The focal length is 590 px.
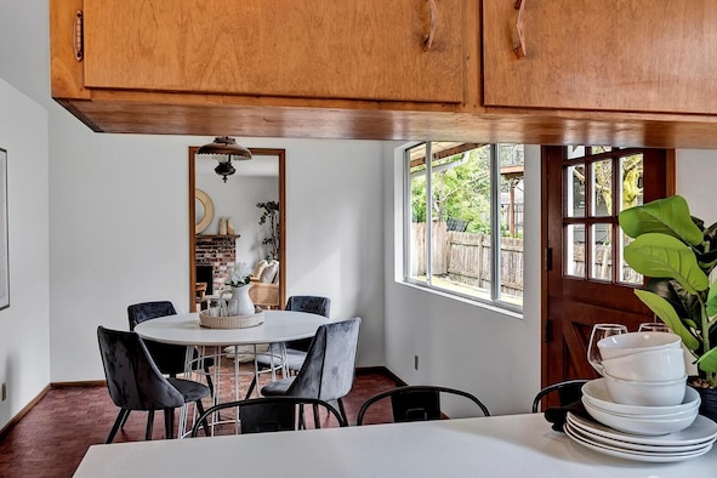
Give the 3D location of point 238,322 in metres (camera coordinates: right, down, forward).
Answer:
(-0.74, 0.51, 3.60)

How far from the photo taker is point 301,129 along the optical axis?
4.10 feet

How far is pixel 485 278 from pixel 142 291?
3.15 m

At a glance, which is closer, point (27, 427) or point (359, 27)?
point (359, 27)

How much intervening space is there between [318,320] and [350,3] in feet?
9.83

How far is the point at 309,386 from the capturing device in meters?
3.10

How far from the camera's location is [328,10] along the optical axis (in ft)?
3.38

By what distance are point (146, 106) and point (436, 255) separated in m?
3.63

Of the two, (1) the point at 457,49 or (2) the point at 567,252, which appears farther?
(2) the point at 567,252

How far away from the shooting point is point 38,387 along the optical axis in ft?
15.5

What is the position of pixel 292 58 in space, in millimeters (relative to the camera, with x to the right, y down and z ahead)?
(-113, -311, 1020)

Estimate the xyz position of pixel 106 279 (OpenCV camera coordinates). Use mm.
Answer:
(-2215, 358, 5186)

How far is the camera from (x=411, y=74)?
106 centimetres

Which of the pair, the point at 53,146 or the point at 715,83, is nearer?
the point at 715,83

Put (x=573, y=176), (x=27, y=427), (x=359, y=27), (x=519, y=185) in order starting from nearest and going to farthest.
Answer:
1. (x=359, y=27)
2. (x=573, y=176)
3. (x=519, y=185)
4. (x=27, y=427)

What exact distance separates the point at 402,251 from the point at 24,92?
3216mm

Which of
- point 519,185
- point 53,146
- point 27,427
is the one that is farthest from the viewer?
point 53,146

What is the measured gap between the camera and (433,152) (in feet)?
14.8

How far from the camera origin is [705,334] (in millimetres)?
1351

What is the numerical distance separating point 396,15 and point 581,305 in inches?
76.4

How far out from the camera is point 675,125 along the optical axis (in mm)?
1226

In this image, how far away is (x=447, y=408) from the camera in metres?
4.14

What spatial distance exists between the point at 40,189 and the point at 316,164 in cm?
233
